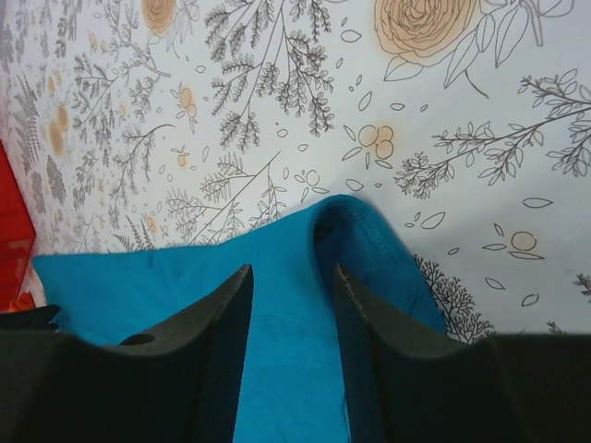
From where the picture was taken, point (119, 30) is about 0.271 m away.
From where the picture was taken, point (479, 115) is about 0.125 m away.
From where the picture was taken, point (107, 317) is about 0.405 m away.
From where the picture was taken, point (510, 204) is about 0.125 m away.
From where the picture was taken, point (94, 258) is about 0.393 m away.
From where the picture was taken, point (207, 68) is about 0.214 m away.
